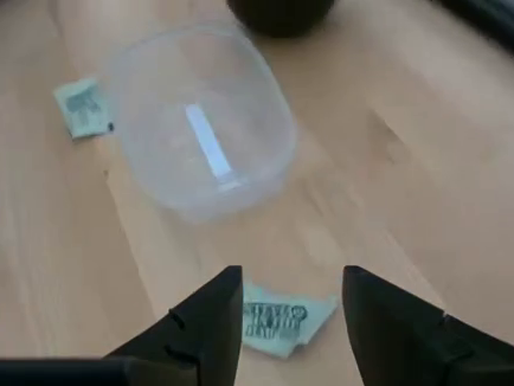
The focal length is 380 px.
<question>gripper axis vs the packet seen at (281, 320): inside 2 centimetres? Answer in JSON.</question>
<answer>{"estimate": false}</answer>
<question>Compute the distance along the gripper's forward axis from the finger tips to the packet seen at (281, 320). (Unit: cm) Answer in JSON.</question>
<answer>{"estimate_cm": 6.6}</answer>
